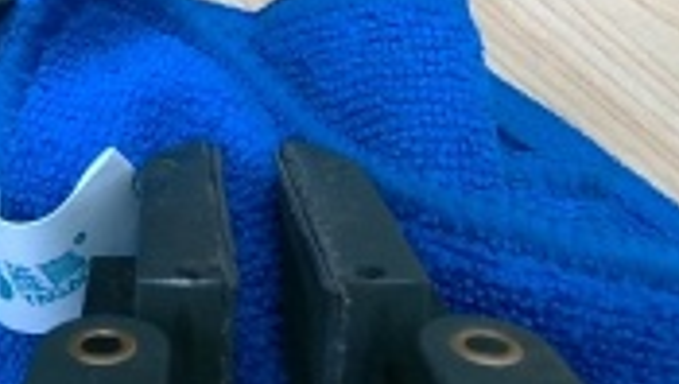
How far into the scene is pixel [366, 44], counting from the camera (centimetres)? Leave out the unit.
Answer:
11.8
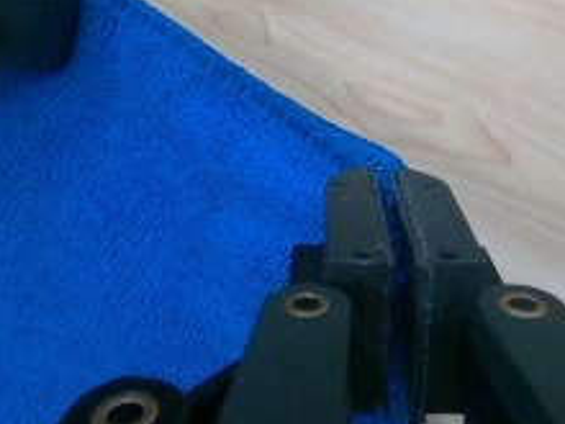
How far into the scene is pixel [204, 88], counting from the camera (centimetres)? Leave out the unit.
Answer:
13.1
